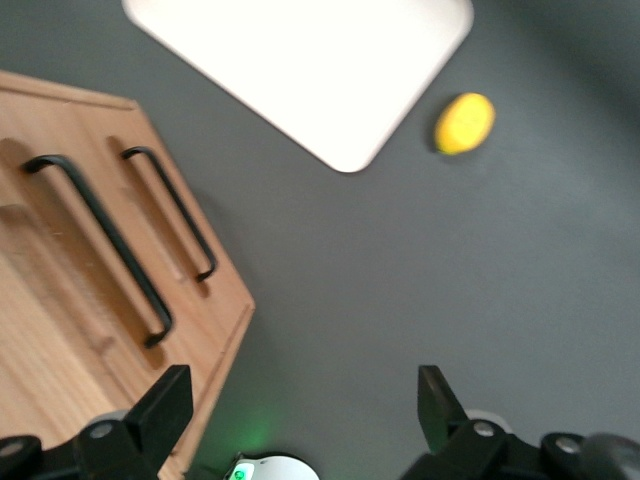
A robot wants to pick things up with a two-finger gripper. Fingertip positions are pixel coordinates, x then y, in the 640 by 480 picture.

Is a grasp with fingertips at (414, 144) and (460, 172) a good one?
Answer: No

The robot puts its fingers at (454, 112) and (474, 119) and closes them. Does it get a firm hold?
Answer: No

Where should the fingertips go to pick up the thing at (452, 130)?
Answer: [[433, 113], [486, 137]]

